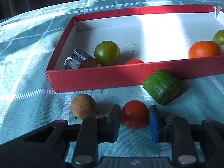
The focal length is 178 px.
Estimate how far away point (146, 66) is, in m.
0.187
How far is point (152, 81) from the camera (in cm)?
17.6
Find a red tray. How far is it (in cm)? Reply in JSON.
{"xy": [124, 75], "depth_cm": 19.1}
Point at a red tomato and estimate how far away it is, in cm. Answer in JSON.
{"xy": [134, 114], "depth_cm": 14.2}
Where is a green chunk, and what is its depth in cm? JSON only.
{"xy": [162, 89], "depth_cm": 16.7}
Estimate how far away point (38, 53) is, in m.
0.278
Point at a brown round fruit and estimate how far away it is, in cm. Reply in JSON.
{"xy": [83, 106], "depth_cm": 15.6}
